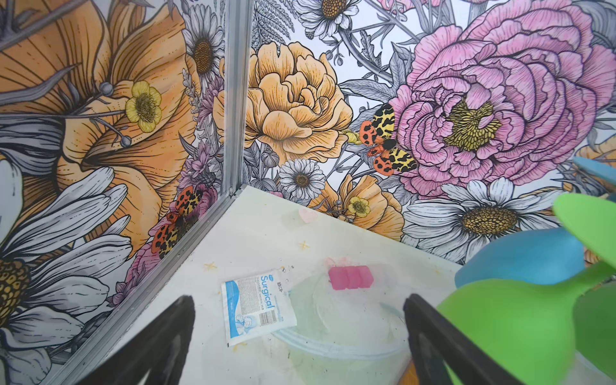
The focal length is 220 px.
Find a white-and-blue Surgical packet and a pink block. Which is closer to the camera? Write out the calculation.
White-and-blue Surgical packet: pixel (256, 306), depth ~ 36.9 cm
Pink block: pixel (350, 277), depth ~ 43.8 cm
Depths: 36.9 < 43.8
Answer: white-and-blue Surgical packet
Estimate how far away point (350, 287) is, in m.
0.438
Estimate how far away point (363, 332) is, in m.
0.381
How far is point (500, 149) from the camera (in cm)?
43.2
